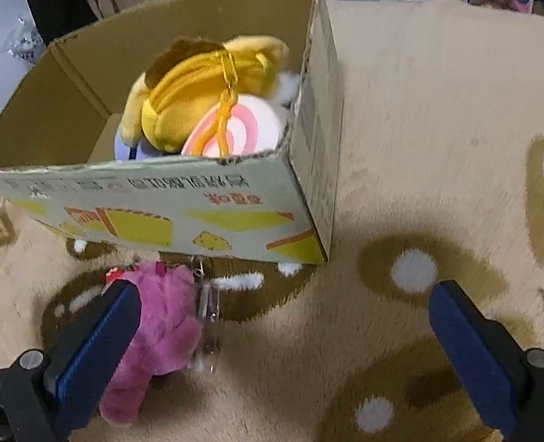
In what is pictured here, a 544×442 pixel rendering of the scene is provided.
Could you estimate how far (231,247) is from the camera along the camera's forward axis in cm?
20.7

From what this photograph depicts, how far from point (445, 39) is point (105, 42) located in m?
0.304

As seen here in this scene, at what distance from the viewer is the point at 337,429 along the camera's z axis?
0.553 feet

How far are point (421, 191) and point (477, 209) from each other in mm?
39

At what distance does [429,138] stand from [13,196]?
302mm

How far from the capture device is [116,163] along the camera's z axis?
0.139 meters

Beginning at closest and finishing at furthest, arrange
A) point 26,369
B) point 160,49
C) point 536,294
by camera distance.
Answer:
point 26,369 → point 536,294 → point 160,49

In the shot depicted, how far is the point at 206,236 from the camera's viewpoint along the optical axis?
19.8cm

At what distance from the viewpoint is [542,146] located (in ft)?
0.649

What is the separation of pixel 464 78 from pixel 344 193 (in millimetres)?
147

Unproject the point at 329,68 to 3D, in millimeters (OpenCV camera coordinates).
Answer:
(33, -88, 193)

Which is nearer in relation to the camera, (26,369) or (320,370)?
(26,369)

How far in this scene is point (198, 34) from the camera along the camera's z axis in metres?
0.231

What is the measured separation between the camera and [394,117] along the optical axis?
0.249 meters

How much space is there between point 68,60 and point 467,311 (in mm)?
344

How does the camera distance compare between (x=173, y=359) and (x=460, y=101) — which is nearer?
(x=173, y=359)

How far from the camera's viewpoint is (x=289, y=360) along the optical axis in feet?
0.636

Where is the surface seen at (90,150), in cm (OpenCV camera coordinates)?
(-18.1, -6.5, 31.8)

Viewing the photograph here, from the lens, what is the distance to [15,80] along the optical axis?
897 mm

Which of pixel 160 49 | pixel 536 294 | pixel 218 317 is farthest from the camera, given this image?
pixel 160 49

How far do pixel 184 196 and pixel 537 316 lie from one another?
200 millimetres

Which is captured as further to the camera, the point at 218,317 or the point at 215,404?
the point at 218,317

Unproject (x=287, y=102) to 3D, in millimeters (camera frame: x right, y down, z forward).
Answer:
(9, -70, 206)
